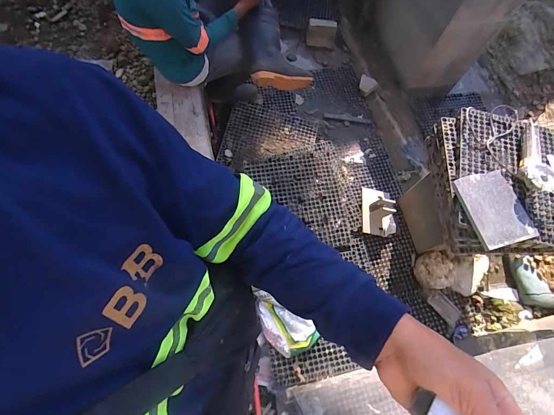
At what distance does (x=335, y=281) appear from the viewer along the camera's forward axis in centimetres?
33.0

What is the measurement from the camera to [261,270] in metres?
0.370

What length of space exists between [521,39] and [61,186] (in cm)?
292.8

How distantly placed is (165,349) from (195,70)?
51.71 inches

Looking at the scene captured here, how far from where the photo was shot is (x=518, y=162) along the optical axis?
1.076 m

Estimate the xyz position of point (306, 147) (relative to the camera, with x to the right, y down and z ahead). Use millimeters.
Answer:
(159, -318, 1624)

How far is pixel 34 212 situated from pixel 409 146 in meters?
1.981

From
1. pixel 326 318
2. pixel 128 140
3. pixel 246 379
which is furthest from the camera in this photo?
pixel 246 379

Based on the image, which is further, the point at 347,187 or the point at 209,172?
the point at 347,187

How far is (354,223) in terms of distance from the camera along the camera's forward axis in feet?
5.116

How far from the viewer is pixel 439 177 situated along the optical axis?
118.3 cm

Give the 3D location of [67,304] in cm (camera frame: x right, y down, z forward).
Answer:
(-12.7, 5.9, 19.3)

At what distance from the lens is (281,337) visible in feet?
4.337

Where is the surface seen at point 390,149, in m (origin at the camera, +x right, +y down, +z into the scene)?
(0.663, -0.337, 1.771)

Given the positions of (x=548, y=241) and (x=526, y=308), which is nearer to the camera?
(x=548, y=241)

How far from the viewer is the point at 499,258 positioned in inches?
58.64

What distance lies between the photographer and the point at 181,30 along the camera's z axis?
3.923ft

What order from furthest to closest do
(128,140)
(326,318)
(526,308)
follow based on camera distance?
(526,308), (326,318), (128,140)

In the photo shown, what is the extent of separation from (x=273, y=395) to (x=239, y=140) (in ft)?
3.939

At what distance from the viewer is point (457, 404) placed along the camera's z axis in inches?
9.55

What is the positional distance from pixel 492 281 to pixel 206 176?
5.502 feet

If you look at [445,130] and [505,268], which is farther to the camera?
[505,268]
